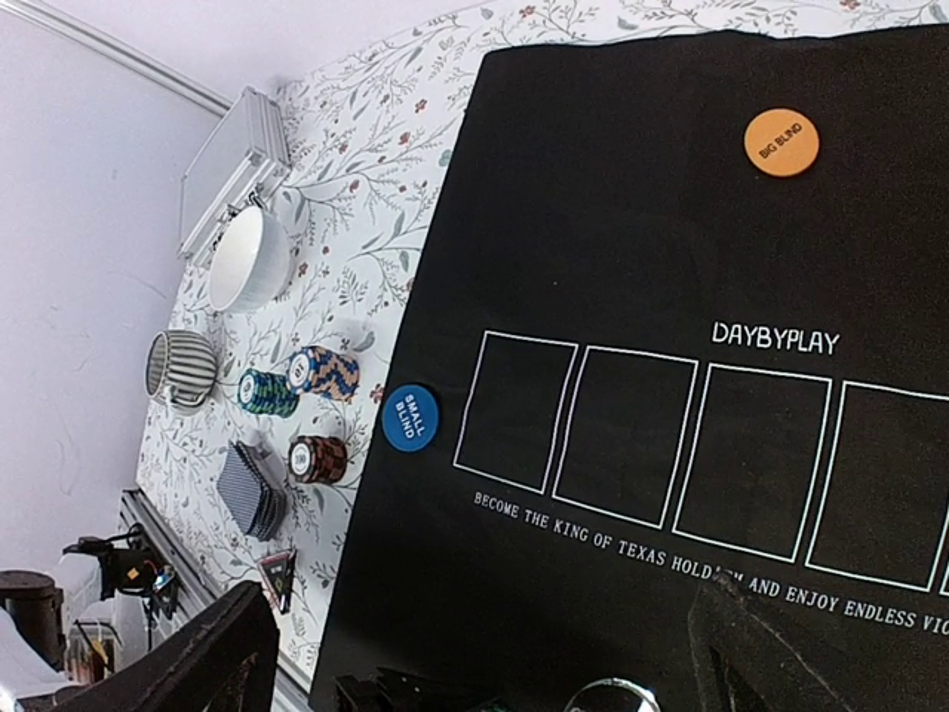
If the white bowl seen at 252,266 were slid sideways to the nearer side edge of the photo, which edge would it reach, left or right?
left
Suppose the robot wants the white bowl seen at 252,266 dead centre in its view. Should it rotate the camera left or right?
left
Taking rightward in the camera view as positive, is the sideways position of the glossy blue button seen at 409,411 minus that of the gripper negative or positive?
negative
